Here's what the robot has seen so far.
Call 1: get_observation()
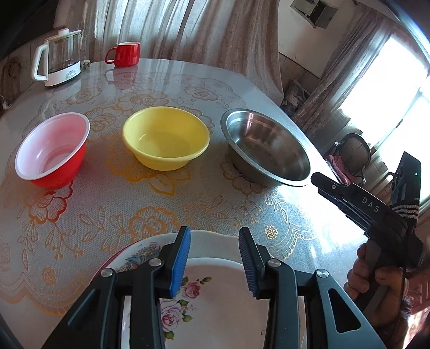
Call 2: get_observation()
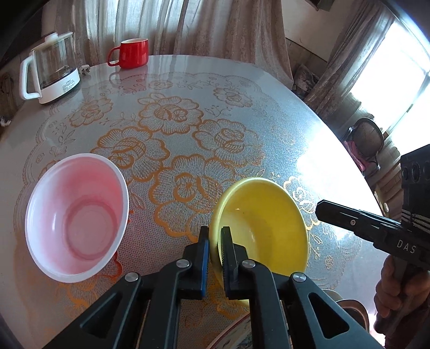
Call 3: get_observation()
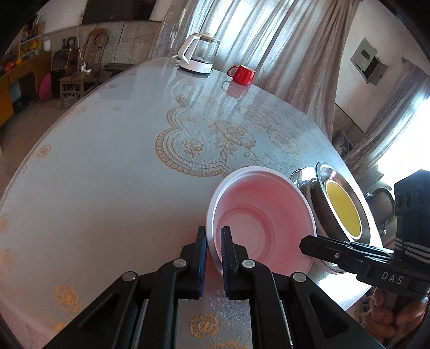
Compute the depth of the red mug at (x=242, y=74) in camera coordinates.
59.8 cm
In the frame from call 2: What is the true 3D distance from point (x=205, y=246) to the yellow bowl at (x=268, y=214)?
9.3 cm
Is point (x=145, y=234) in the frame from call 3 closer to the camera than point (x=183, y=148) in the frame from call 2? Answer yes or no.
yes
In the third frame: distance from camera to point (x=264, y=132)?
37.9 cm
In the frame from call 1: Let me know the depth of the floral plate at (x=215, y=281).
13.2 cm
